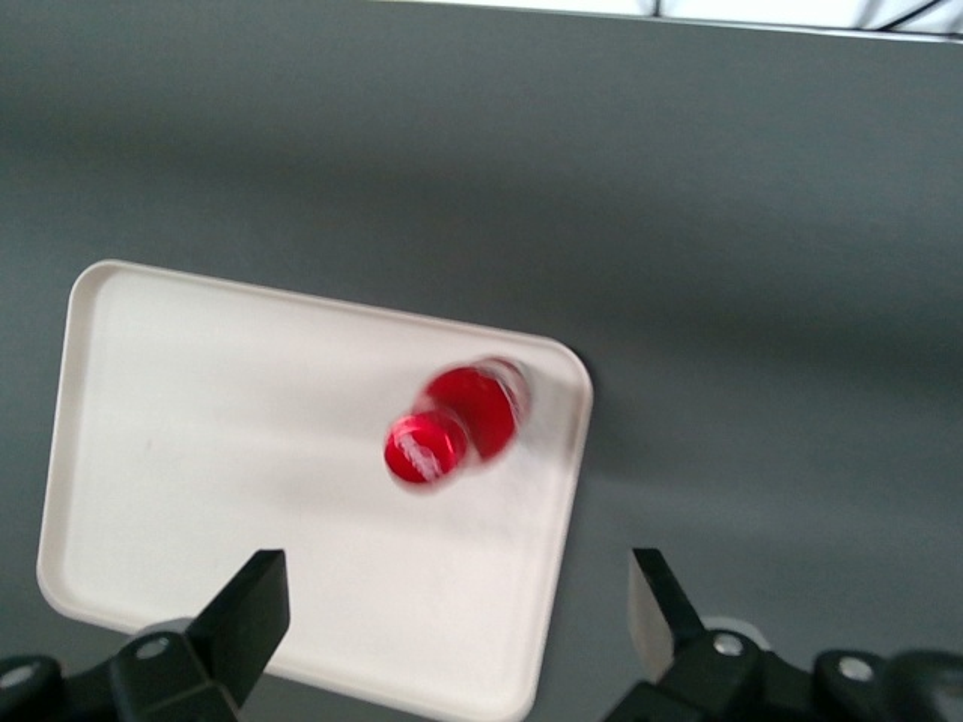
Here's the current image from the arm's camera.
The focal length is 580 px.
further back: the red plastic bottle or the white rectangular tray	The white rectangular tray.
